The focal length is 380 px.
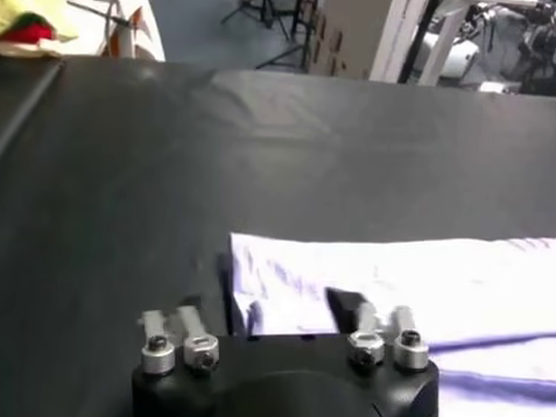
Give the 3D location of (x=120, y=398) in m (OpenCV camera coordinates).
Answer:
(-0.096, 0.116, 0.227)

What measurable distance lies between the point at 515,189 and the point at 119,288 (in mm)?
447

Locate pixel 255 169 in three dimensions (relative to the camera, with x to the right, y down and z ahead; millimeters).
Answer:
(-24, -42, 411)

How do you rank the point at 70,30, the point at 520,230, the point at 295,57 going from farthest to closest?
1. the point at 295,57
2. the point at 70,30
3. the point at 520,230

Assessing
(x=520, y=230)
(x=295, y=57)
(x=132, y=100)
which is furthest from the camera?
(x=295, y=57)

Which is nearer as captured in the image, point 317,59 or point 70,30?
point 70,30

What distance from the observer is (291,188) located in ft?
1.306

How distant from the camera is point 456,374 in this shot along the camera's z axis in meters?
0.260

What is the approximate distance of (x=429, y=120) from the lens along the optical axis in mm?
561

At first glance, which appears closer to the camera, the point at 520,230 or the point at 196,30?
the point at 520,230

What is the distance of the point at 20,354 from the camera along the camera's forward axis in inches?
9.24

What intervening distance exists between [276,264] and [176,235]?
9.2 centimetres

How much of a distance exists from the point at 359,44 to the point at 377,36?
0.142 metres

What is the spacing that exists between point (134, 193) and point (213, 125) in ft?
0.489

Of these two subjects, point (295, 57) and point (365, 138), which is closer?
point (365, 138)

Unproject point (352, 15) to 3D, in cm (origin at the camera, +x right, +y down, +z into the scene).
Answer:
(29.2, -76.0, 152.4)

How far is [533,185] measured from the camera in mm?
478

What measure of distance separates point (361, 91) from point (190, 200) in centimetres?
35.8

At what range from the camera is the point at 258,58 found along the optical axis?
9.018 ft

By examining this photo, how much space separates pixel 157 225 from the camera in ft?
1.091

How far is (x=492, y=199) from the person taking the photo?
1.452 feet

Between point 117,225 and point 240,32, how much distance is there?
3134mm

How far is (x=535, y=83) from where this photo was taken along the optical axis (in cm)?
214.3
